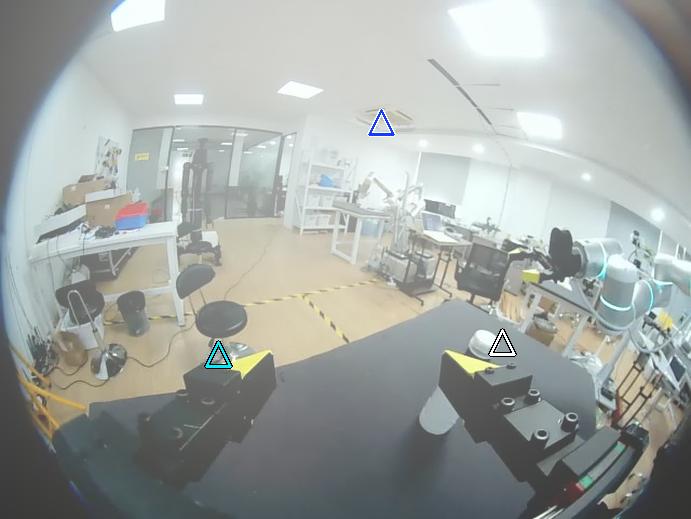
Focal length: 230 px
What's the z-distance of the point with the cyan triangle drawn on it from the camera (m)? About 1.19 m from the camera.
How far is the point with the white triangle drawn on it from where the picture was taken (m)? It's roughly 0.59 m from the lens.
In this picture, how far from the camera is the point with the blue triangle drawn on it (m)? Around 3.71 m.
